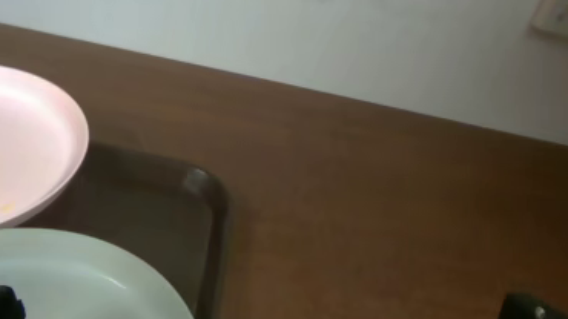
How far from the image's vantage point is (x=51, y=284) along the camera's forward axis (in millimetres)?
279

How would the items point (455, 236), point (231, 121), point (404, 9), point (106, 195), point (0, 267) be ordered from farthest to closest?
point (404, 9) > point (231, 121) > point (455, 236) > point (106, 195) > point (0, 267)

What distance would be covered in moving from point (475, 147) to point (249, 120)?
27.7 centimetres

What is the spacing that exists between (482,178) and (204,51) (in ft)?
1.143

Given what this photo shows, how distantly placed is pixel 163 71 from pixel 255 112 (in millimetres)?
124

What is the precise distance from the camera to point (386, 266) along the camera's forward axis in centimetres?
38.3

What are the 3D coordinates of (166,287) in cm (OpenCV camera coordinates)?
(-6.6, 7.2, 28.1)

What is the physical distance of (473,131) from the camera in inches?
25.57

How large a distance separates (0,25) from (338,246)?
47.3 centimetres

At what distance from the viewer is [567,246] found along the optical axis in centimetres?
47.4

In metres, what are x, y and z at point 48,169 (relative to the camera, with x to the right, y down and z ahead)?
(-0.167, 0.007, 0.345)

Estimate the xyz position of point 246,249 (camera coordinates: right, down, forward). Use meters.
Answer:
(-0.027, 0.063, 0.357)

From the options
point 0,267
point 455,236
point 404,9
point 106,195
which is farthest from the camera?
point 404,9

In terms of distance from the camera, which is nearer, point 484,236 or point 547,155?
point 484,236

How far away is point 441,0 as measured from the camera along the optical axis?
22.77 inches

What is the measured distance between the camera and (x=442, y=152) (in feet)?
1.882

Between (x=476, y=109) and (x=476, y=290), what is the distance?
335 mm

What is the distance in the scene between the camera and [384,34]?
598 millimetres

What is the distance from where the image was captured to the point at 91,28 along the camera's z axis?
0.577 m

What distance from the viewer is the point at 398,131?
1.941 feet

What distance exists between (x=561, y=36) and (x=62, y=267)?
602mm

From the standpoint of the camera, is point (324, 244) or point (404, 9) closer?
point (324, 244)

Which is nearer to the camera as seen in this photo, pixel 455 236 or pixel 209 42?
pixel 455 236
